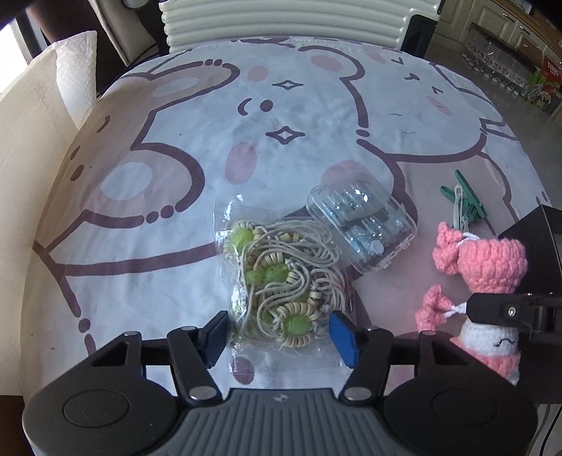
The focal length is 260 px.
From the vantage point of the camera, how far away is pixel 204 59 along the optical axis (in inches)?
11.42

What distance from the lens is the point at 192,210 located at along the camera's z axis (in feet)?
0.66

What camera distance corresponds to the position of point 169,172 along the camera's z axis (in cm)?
21.6

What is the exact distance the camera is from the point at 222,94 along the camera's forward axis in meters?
0.25

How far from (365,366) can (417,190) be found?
0.19 m

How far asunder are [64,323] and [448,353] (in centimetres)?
26.9

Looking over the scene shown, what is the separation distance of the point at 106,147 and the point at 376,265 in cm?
30.1

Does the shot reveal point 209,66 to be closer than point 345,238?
No

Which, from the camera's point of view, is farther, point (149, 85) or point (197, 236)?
point (149, 85)

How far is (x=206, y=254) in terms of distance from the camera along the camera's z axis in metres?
0.19

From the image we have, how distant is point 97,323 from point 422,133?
36.0 centimetres

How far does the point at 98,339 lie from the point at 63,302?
58 millimetres

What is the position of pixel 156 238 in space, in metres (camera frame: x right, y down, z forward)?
(-0.099, -0.004, 0.193)

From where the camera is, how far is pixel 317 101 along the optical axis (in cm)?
24.5

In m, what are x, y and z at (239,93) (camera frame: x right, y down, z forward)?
(-0.044, -0.165, 0.252)

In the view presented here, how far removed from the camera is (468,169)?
0.724ft

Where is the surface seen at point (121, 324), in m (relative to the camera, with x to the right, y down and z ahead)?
(-0.122, 0.063, 0.167)

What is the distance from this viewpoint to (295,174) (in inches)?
8.32

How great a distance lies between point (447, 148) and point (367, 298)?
0.20 m

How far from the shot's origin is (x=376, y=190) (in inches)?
7.88
